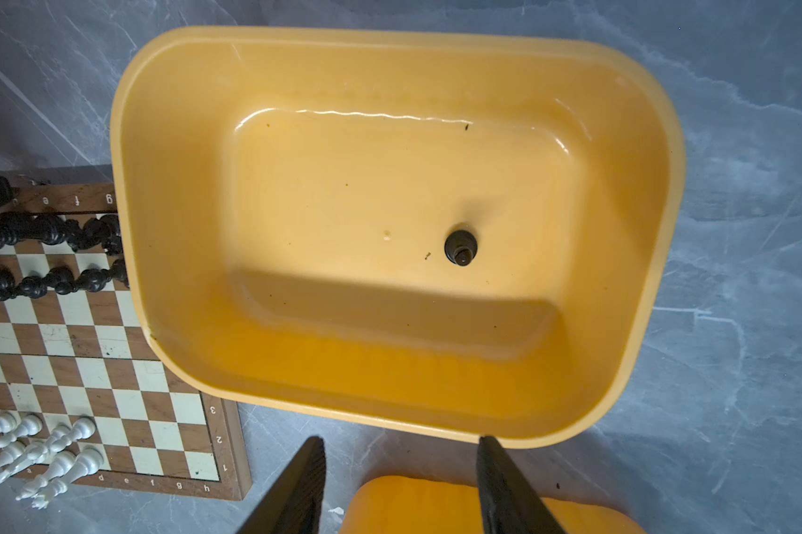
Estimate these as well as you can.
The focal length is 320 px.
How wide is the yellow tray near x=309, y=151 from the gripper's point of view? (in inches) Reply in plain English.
Something like 6 inches.
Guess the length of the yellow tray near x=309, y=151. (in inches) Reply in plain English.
Somewhere around 10 inches.
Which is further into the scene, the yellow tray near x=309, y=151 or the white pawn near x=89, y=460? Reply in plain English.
I'd go with the white pawn.
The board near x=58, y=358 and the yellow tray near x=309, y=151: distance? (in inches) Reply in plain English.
10 inches
